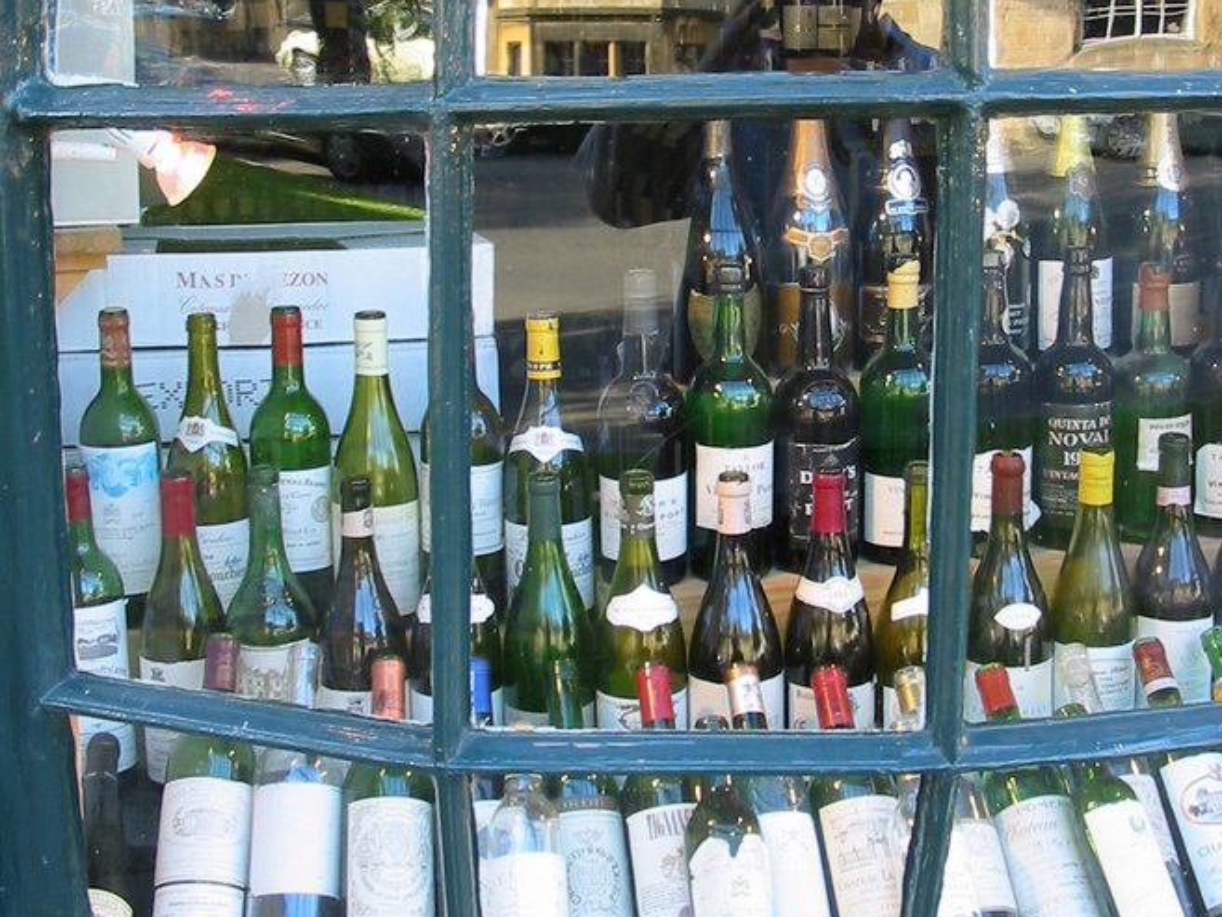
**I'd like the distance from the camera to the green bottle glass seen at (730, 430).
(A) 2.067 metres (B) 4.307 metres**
A

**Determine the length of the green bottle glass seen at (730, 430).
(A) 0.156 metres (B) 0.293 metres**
B

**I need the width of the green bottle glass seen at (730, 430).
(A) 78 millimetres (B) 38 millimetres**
A

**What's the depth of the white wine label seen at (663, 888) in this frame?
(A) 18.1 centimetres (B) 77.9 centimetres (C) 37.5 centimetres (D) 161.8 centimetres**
D

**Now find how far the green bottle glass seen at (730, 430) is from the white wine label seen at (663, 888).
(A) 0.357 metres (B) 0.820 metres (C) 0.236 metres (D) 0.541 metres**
D

